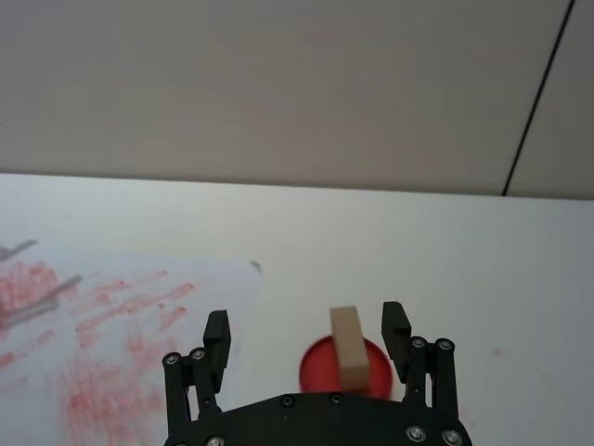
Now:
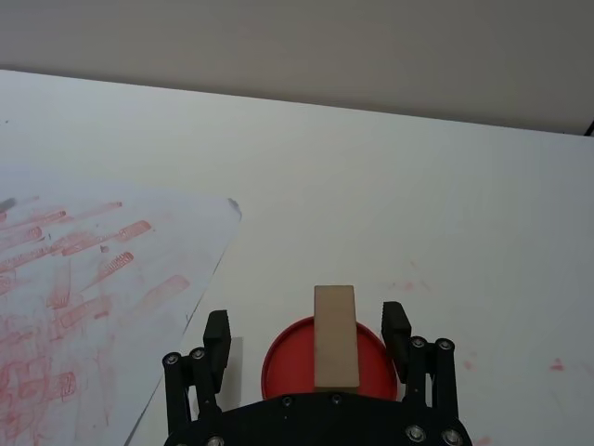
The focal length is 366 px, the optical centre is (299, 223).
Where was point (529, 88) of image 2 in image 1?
[460, 165]
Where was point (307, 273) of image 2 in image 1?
[319, 309]
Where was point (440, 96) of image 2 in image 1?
[397, 174]
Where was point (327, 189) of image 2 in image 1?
[323, 248]
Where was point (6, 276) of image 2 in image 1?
[88, 332]
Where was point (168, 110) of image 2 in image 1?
[189, 198]
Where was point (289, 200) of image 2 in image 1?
[296, 259]
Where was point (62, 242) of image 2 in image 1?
[126, 303]
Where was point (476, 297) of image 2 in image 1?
[443, 314]
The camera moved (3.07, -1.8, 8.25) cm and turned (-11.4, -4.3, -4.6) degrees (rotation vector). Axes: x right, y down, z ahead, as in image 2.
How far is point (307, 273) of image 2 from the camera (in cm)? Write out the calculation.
Same point in image 1: (319, 309)
Lens distortion: small
Corrected for the turn = (319, 309) rotated by (11.4, 4.3, 4.6) degrees = (342, 237)
Shift in y = 237 - 273 = -36 px
Pixels from centre = 237 - 223 = 14 px
Depth = (focal length · move down - pixels from centre · move ahead) / shift = (366 · (-1.8) - 14 · 8.25) / (-36) = (-658.8 - 115.5) / (-36) = -774.3 / (-36) = 21.5 cm
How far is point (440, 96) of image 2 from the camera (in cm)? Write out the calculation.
Same point in image 1: (397, 174)
Lens distortion: small
Corrected for the turn = (397, 174) rotated by (11.4, 4.3, 4.6) degrees = (440, 105)
Shift in y = 105 - 96 = 9 px, too small to triangulate
Depth by eye ≈ 32.9 cm
